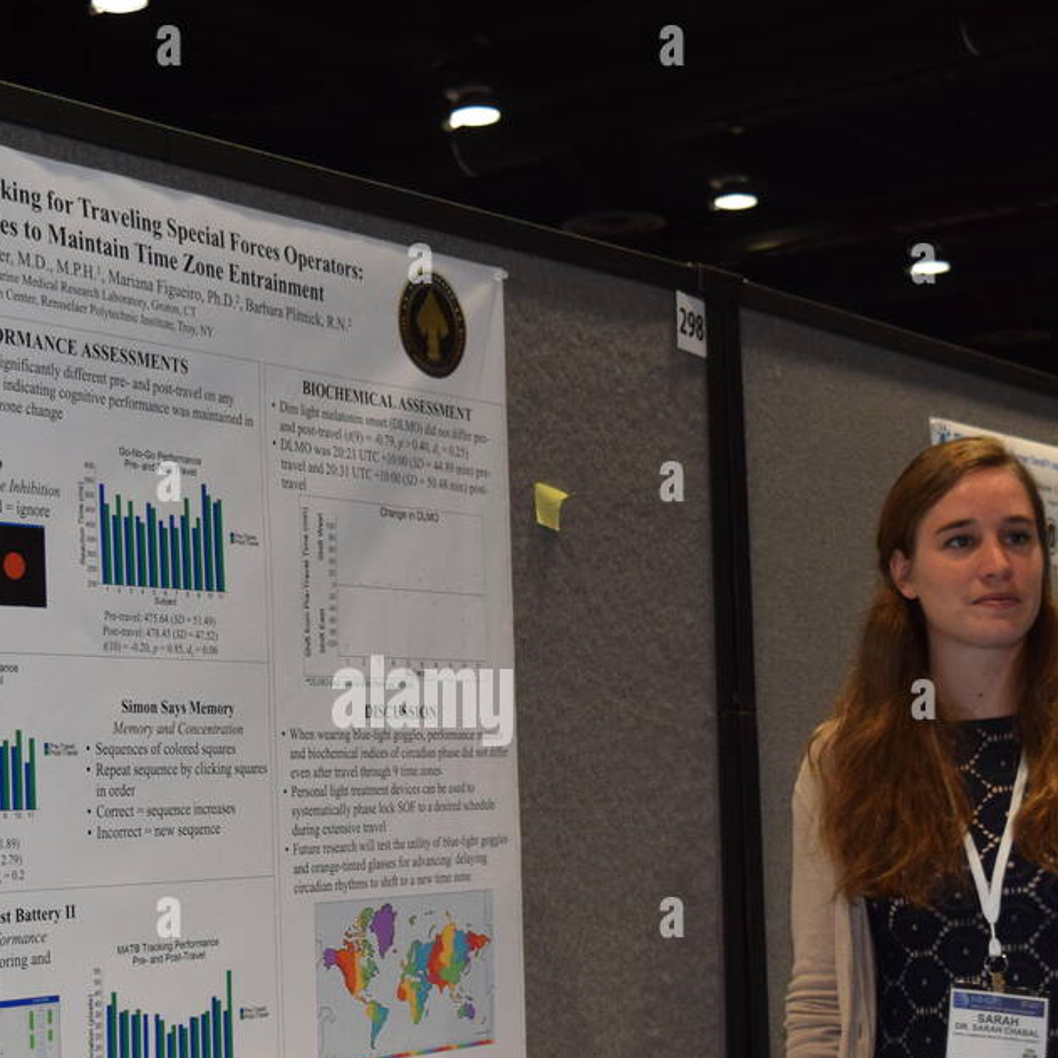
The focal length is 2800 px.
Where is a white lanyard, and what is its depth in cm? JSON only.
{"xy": [996, 876], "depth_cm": 262.1}
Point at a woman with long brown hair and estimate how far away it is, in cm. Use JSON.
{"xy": [980, 978], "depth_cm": 261.9}
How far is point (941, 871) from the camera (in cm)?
263.4
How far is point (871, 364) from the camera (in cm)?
336.1
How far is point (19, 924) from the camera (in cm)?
234.1
